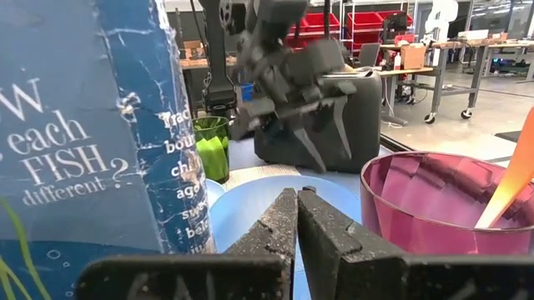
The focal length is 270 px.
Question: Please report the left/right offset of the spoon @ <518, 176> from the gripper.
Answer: Just about 13.7cm right.

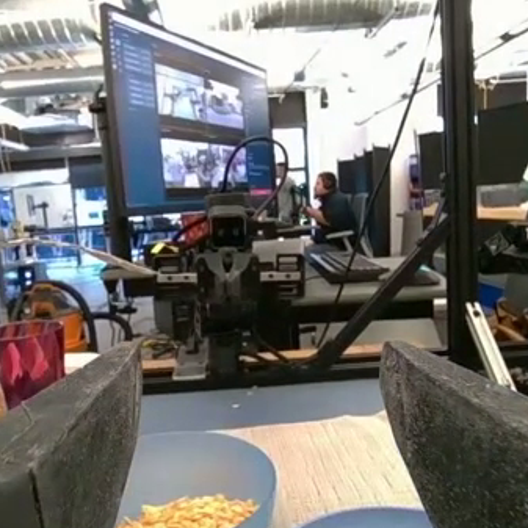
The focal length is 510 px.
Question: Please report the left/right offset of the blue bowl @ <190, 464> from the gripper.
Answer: Just about 3.8cm left.

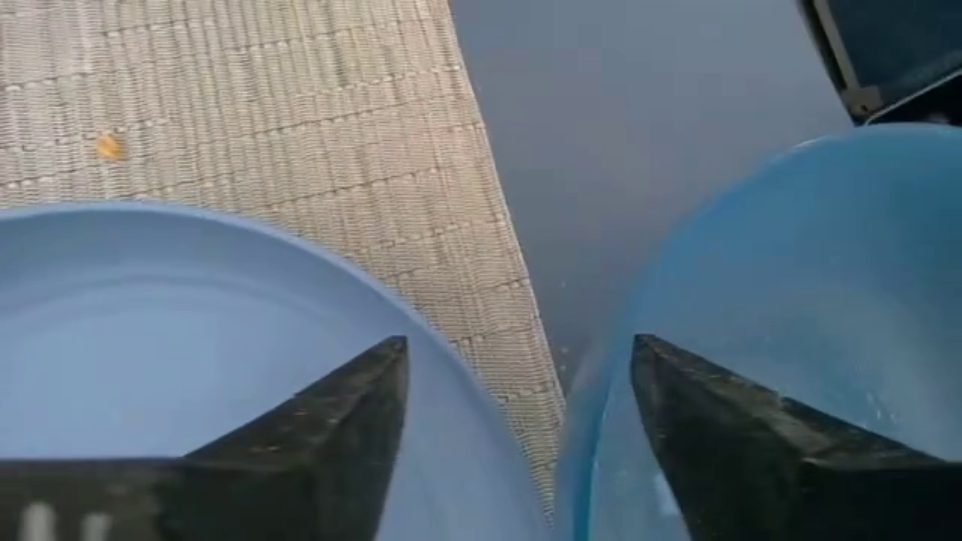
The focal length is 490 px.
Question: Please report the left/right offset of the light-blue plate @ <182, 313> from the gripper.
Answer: Just about 9.5cm left.

